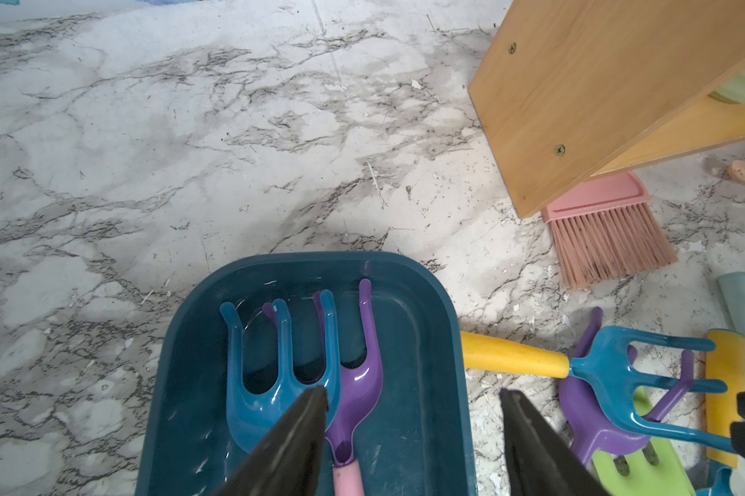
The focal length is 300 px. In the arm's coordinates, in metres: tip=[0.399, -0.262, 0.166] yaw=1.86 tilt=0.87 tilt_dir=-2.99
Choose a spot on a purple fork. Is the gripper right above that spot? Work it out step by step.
Purple fork: at (596, 433)
Going straight down, the gripper lands at: (383, 382)
Offset right in the picture ≈ 0.160 m
Offset up in the picture ≈ -0.034 m
Picture right, in the arm's axes = (cos(yaw), sin(yaw)) = (cos(1.86), sin(1.86)) = (-0.285, 0.958)
Picture up, in the arm's axes = (-sin(yaw), cos(yaw)) = (-0.958, -0.285)
Move = offset right * picture right + offset up * picture up = 0.160 * (-0.285, 0.958) + (-0.034) * (-0.958, -0.285) = (-0.013, 0.163) m
New position = tip + move = (0.399, -0.262) + (-0.013, 0.163) = (0.386, -0.099) m
Length of the move = sqrt((-0.013)^2 + 0.163^2) = 0.164 m
Lined up (within 0.02 m)? 0.164 >= 0.02, so no
